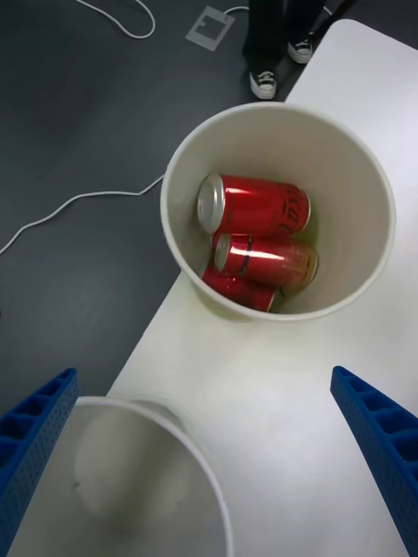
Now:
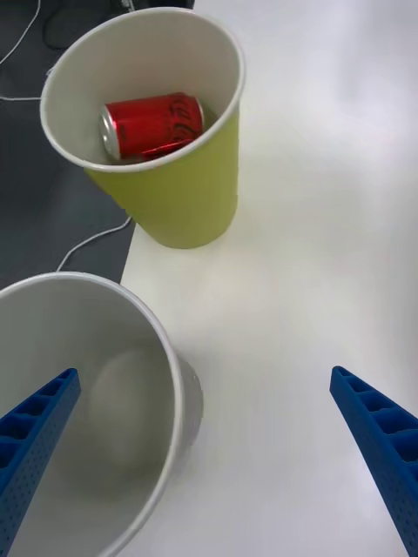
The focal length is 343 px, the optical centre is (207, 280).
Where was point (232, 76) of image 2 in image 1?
[371, 229]
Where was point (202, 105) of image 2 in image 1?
[311, 206]
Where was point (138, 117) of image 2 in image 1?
[250, 206]
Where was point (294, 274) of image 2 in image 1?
[318, 390]
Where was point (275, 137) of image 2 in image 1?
hidden
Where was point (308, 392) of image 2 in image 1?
[290, 510]
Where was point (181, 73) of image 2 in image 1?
[308, 171]
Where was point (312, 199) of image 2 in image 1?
[360, 320]
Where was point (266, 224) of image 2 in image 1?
[309, 327]
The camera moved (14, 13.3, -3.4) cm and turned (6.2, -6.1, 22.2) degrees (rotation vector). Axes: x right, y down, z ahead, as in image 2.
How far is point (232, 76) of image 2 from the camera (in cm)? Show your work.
Same point in image 1: (371, 229)
Lens distortion: small
Corrected for the turn = (371, 229) rotated by (-6.2, 6.1, -22.2) degrees = (387, 197)
Parallax in x = 387 − 232 = 155 px
Pixels from centre = 387 − 207 = 180 px
Depth = (focal length × move right − pixels from centre × move ahead) ÷ parallax = (343 × 14 − 180 × (-3.4)) ÷ 155 = (4802 − (-612)) ÷ 155 = 5414 ÷ 155 = 34.9 cm
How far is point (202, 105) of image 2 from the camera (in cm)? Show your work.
Same point in image 1: (311, 206)
Lens distortion: small
Corrected for the turn = (311, 206) rotated by (-6.2, 6.1, -22.2) degrees = (319, 201)
Parallax in x = 319 − 202 = 117 px
Pixels from centre = 319 − 207 = 112 px
Depth = (focal length × move right − pixels from centre × move ahead) ÷ parallax = (343 × 14 − 112 × (-3.4)) ÷ 117 = (4802 − (-380.8)) ÷ 117 = 5182.8 ÷ 117 = 44.3 cm
